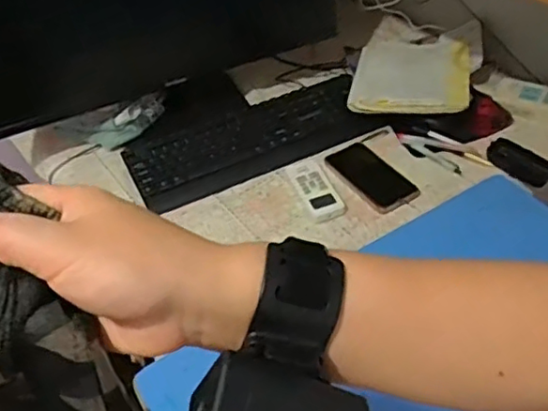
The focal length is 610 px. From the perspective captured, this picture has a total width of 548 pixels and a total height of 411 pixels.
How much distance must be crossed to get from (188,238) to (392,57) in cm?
98.8

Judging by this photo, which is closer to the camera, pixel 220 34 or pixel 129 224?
pixel 129 224

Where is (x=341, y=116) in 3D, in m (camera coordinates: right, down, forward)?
(0.124, -0.162, 1.112)

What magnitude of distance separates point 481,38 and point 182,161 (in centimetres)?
62.6

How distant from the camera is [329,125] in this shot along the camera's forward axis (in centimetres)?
110.7

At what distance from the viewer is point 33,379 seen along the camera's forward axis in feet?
0.87

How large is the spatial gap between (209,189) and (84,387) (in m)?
0.77

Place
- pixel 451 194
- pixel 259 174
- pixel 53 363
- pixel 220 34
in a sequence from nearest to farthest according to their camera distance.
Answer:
1. pixel 53 363
2. pixel 451 194
3. pixel 259 174
4. pixel 220 34

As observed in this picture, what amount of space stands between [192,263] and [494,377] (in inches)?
5.70

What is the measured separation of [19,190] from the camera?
27.7cm

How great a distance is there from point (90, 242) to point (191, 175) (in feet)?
2.59

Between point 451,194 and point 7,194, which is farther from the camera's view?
point 451,194

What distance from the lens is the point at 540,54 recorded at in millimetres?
1012

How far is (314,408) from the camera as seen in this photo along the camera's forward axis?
0.25 meters

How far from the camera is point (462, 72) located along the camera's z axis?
1.14m

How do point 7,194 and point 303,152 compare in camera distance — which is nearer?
point 7,194

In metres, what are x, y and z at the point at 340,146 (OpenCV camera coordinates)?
(0.119, -0.105, 1.083)

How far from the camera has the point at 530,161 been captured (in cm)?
94.0

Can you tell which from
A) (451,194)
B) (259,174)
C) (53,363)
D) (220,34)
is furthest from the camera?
(220,34)

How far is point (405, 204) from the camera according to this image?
93.2 cm

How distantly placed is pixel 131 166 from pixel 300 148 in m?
0.29

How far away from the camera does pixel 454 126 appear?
1021 millimetres

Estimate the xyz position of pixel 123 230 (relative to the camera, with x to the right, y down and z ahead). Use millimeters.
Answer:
(-62, 10, 260)
